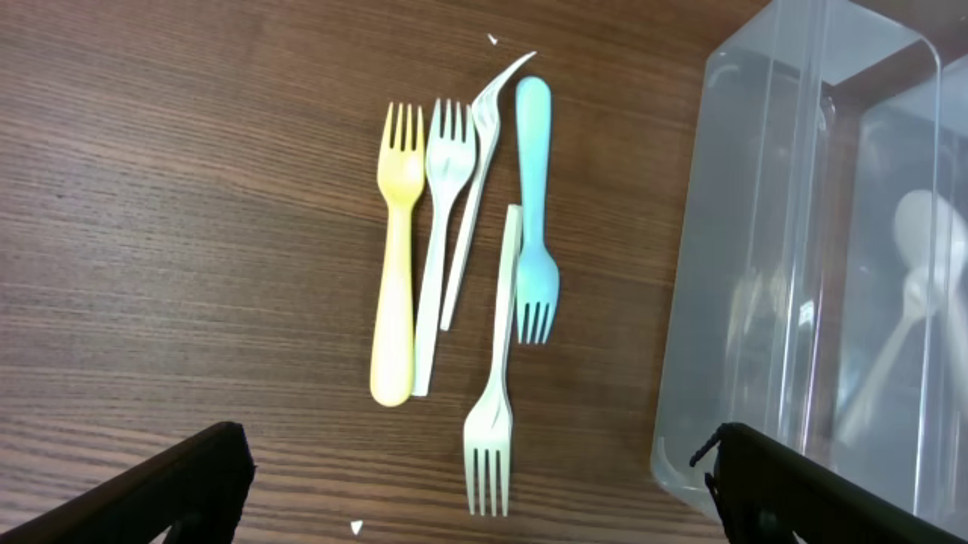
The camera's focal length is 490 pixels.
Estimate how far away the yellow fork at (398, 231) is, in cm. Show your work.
Actual span ~ 16.0 cm
Edge pixels: (392, 406), (403, 114)
Span in the image = sqrt((403 - 392)**2 + (406 - 114)**2) = 292 px
Depth = focal length * actual span / span in the image = 490 * 16.0 / 292 = 26.8 cm
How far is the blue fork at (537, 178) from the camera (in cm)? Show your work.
Actual span ~ 15.6 cm
Edge pixels: (537, 79), (537, 342)
Span in the image = 342 - 79 = 263 px
Depth = focal length * actual span / span in the image = 490 * 15.6 / 263 = 29.1 cm
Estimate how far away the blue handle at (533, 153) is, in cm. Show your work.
Actual span ~ 10.0 cm
Edge pixels: (533, 77), (533, 242)
Span in the image = 242 - 77 = 165 px
Depth = focal length * actual span / span in the image = 490 * 10.0 / 165 = 29.7 cm
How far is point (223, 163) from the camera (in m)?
0.25
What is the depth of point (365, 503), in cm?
24.7
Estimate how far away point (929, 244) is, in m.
0.37
